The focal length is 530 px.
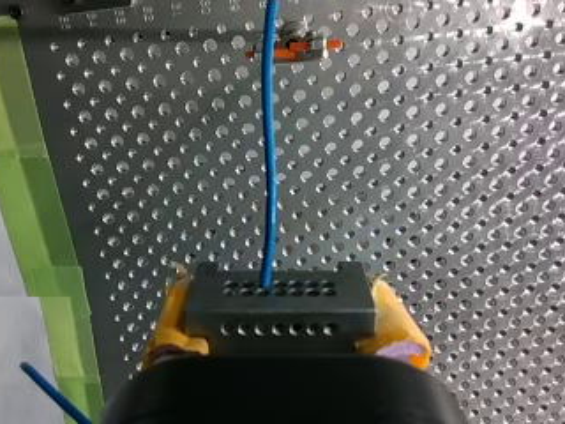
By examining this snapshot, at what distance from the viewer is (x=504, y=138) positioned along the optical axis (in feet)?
1.292

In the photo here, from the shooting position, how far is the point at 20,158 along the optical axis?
406mm

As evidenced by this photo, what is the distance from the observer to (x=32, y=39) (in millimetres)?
377

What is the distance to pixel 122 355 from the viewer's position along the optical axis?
0.465m

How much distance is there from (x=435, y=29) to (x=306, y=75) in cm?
9.2

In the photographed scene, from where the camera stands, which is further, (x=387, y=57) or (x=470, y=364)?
(x=470, y=364)

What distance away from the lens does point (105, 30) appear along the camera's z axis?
37.4 cm

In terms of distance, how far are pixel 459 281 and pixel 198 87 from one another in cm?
25.6

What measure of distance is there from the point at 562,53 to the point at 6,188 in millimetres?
420

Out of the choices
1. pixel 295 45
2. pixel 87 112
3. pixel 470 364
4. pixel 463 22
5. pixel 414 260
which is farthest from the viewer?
pixel 470 364

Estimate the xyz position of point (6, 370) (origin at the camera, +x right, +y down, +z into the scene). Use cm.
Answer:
(-25.1, 14.4, 47.7)

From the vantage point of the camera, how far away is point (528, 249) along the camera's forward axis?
42.3 cm

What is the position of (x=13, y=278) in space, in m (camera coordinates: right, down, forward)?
(-0.226, 0.056, 0.442)

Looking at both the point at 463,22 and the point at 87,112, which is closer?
the point at 463,22

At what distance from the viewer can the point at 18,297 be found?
44.8 cm

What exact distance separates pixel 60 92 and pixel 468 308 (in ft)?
1.184

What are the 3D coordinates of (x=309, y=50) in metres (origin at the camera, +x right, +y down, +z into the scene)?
(0.011, -0.067, 0.224)

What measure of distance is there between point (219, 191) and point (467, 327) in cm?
23.6

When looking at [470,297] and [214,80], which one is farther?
[470,297]

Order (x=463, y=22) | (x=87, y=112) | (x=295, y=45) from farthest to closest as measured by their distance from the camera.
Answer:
(x=87, y=112), (x=463, y=22), (x=295, y=45)

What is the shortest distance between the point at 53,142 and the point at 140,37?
4.09 inches

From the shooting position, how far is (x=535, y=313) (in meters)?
0.442

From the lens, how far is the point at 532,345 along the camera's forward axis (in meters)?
0.452
